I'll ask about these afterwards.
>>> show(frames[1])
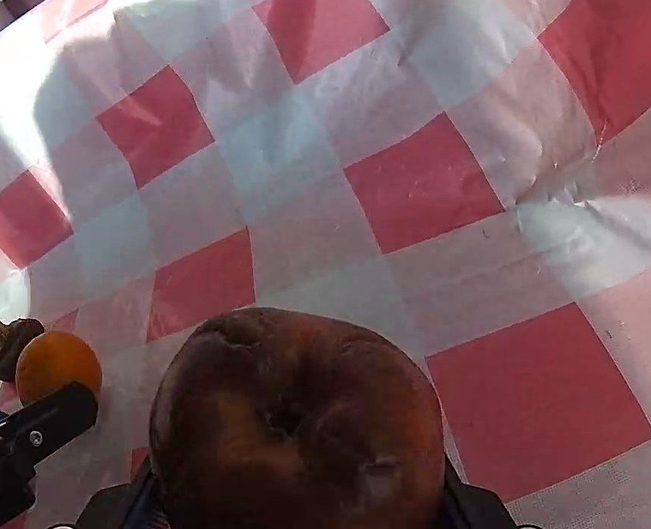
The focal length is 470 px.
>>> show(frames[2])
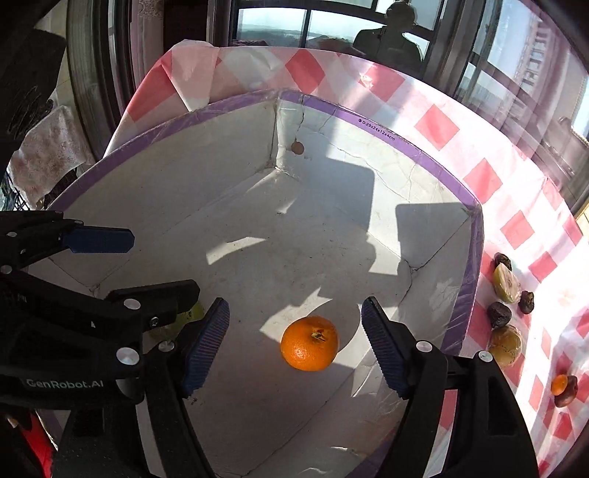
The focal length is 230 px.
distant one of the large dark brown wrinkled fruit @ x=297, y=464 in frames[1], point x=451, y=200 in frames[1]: point x=451, y=200 in frames[1]
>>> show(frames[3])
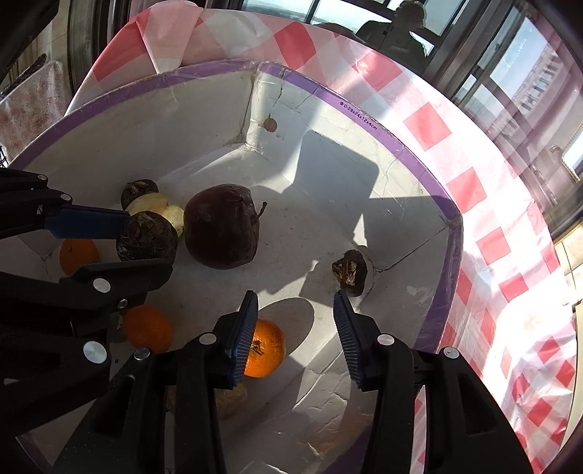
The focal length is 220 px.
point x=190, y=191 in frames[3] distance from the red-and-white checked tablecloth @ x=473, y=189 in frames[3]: 38 centimetres
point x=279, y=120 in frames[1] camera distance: 23 centimetres
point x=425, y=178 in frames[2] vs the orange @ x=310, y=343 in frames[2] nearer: the orange @ x=310, y=343 in frames[2]
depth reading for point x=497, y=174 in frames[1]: 19 centimetres
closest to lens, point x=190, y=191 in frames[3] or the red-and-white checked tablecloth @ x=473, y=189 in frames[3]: point x=190, y=191 in frames[3]
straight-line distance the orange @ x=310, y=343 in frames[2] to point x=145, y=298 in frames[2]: 11 centimetres
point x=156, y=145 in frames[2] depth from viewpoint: 16 centimetres
